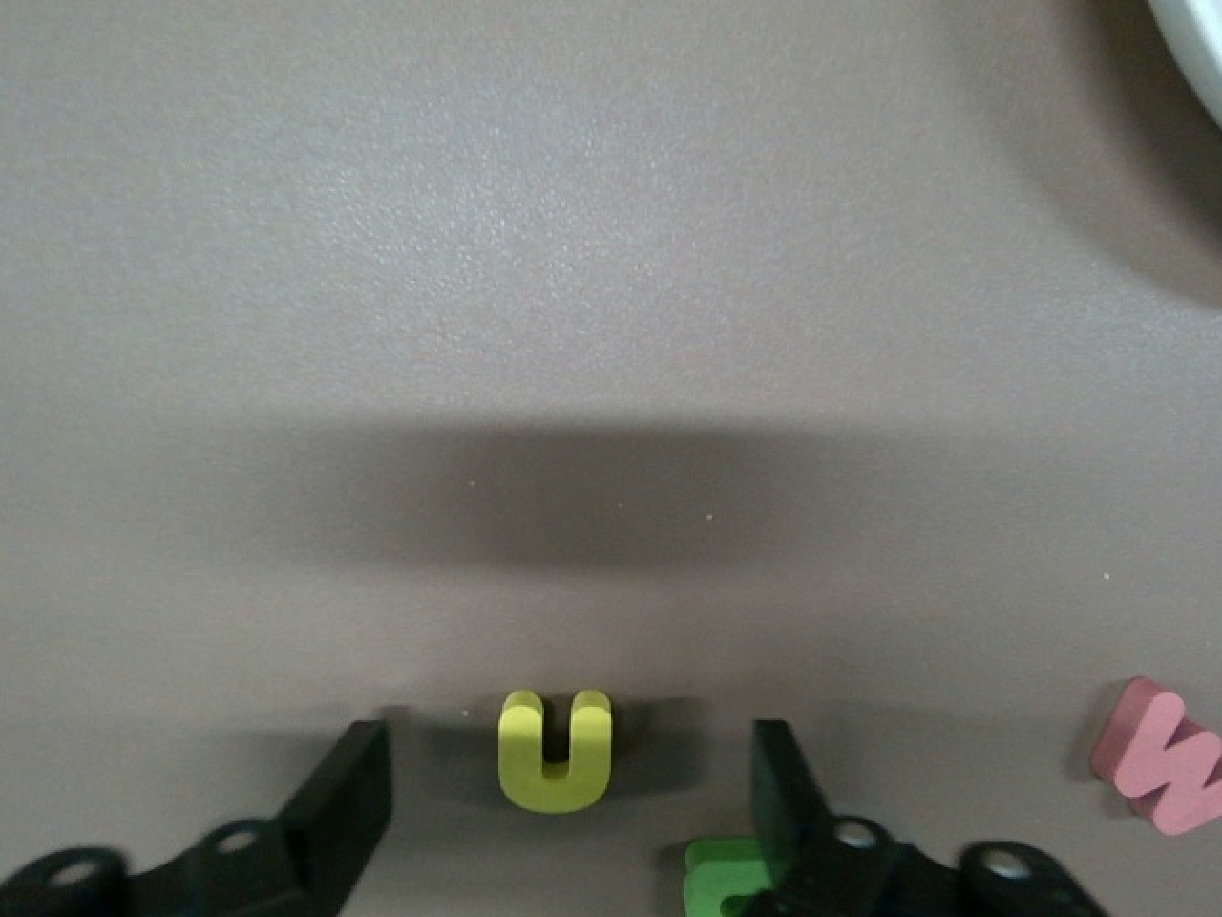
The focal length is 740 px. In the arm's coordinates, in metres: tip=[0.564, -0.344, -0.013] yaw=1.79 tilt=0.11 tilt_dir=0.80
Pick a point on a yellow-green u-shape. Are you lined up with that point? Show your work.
Yellow-green u-shape: at (545, 788)
Where the gripper would land: (570, 746)
Gap right in the image: about -0.006 m
Gap up in the image: about -0.003 m
Image right, in the arm's axes = (cos(yaw), sin(yaw)) = (cos(1.79), sin(1.79)) = (-0.217, 0.976)
Image up, in the arm's axes = (-sin(yaw), cos(yaw)) = (-0.976, -0.217)
Move = gap right * image right + gap up * image up = -0.006 * (-0.217, 0.976) + (-0.003) * (-0.976, -0.217) = (0.004, -0.005) m
Goal = tip + move = (0.564, -0.344) + (0.004, -0.005) = (0.568, -0.349) m
Length of the move = sqrt(0.004^2 + (-0.005)^2) = 0.006 m
Lined up (within 0.02 m)? 0.006 < 0.02, so yes
